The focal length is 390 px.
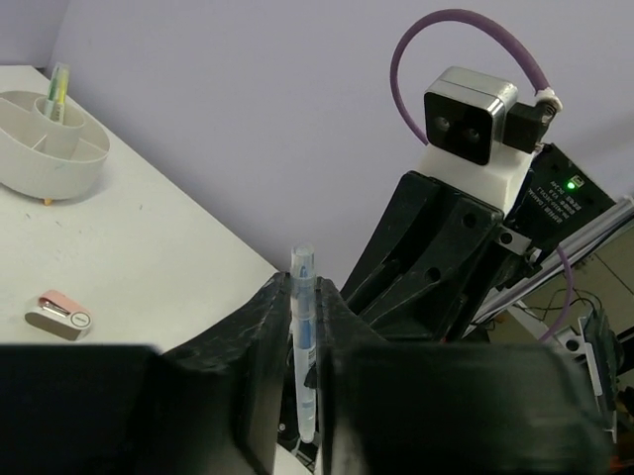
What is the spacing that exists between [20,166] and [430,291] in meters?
0.552

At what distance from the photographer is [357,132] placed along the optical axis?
2.346 feet

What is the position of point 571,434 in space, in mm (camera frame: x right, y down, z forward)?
(20, 15, 30)

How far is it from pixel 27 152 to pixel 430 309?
0.532 meters

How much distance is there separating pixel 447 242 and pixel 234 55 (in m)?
0.647

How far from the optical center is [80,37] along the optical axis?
75.5 cm

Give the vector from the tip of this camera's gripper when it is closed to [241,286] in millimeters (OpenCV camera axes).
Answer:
(-134, 67, 568)

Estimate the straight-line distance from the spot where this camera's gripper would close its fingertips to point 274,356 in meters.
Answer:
0.044

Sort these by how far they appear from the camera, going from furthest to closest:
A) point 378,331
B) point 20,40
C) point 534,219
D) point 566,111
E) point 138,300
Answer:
point 20,40
point 566,111
point 138,300
point 534,219
point 378,331

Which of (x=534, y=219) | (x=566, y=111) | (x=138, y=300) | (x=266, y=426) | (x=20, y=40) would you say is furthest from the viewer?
(x=20, y=40)

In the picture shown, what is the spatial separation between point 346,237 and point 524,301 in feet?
1.326

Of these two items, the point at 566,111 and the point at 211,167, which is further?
the point at 211,167

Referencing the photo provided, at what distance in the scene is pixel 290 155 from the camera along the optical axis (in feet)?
2.499

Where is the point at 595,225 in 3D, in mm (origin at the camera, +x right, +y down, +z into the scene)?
(490, -28, 676)

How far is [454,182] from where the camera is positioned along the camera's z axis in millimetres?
218

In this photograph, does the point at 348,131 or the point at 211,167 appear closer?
the point at 348,131

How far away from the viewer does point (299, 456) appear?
0.546 metres

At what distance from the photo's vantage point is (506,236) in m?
0.211

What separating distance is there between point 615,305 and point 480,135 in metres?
3.786

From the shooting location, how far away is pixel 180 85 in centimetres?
75.1

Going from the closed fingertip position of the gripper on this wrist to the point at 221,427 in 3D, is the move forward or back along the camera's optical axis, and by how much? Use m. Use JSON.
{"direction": "back", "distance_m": 0.091}

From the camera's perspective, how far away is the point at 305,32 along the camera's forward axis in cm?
66.5

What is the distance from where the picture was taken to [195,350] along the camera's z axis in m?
0.076

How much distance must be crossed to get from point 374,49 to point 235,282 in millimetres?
473

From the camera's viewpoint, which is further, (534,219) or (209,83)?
(209,83)

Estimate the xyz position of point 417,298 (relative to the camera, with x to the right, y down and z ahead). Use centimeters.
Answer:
(5.2, 2.9, 20.0)

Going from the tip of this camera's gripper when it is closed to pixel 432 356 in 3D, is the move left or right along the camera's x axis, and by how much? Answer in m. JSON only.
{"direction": "right", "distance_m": 0.016}
